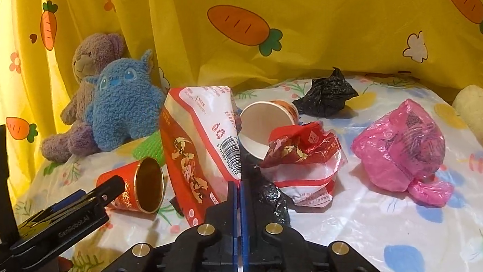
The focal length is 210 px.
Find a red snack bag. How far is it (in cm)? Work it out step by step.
Position in the image: (304, 158)
Opposite edges: (289, 196), (319, 121)
Span in the image = sqrt((319 - 289)^2 + (196 - 121)^2) = 81 px
Actual span: about 7.5 cm
Distance = focal length * actual span / span in the image = 210 * 7.5 / 81 = 19.4 cm
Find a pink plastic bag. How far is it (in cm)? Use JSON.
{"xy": [401, 149], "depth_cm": 15.1}
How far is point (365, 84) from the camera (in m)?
0.35
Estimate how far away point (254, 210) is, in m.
0.09
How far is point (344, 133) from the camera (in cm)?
28.8
